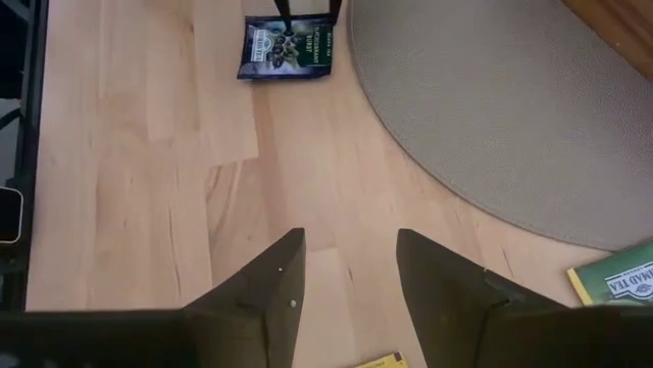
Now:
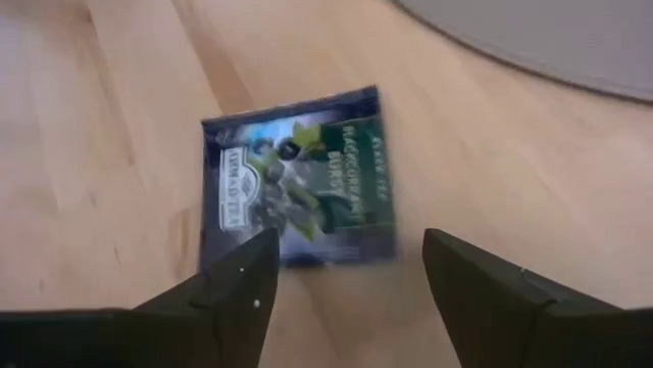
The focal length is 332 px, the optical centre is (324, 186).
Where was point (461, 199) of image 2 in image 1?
[356, 201]
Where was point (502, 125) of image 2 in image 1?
[390, 173]
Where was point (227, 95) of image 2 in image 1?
[261, 104]
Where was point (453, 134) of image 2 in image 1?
[366, 169]
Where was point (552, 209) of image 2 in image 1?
[393, 219]
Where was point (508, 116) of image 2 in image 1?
[395, 169]
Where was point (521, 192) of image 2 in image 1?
[384, 207]
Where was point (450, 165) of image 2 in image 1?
[358, 183]
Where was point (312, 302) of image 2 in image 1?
[270, 226]
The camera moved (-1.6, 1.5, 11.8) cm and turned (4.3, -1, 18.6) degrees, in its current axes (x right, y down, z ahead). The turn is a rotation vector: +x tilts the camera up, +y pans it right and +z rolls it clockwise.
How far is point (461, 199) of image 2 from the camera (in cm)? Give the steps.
Match in image 1: (356, 201)
Lens distortion: small
Corrected for the turn = (356, 201) rotated by (-4.3, 1, -18.6) degrees = (369, 214)
Disparity in x = 369 - 461 = -92 px
Pixels from centre = 369 - 324 = 45 px
Depth = (focal length * move right - pixels from centre * move ahead) / disparity = (332 * (-1.6) - 45 * 11.8) / (-92) = (-531.2 - 531) / (-92) = -1062.2 / (-92) = 11.5 cm
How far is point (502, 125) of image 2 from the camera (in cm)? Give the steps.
Match in image 1: (390, 173)
Lens distortion: small
Corrected for the turn = (390, 173) rotated by (-4.3, 1, -18.6) degrees = (392, 176)
Disparity in x = 392 - 502 = -110 px
Pixels from centre = 392 - 324 = 68 px
Depth = (focal length * move right - pixels from centre * move ahead) / disparity = (332 * (-1.6) - 68 * 11.8) / (-110) = (-531.2 - 802.4) / (-110) = -1333.6 / (-110) = 12.1 cm
